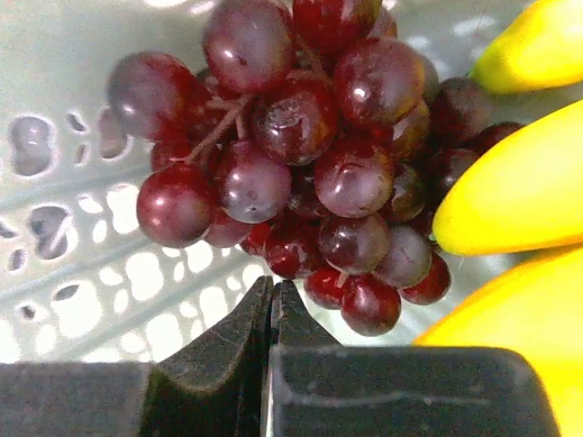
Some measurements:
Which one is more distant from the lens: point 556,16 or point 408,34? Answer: point 408,34
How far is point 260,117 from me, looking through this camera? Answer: roughly 0.121 meters
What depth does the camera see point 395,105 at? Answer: roughly 0.116 meters
